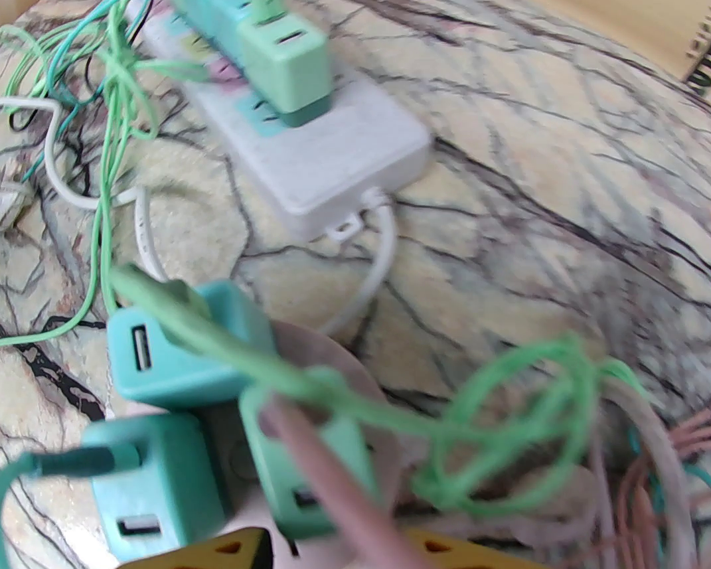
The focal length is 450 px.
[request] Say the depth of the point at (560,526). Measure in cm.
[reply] About 15.3 cm.
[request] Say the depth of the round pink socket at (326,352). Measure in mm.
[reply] About 153 mm from the camera.
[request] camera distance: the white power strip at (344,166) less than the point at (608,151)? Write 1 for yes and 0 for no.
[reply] 1
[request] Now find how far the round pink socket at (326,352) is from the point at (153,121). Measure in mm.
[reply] The distance is about 185 mm.
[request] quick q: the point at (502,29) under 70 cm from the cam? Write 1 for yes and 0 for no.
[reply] 1
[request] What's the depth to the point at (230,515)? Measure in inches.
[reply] 4.8 in.
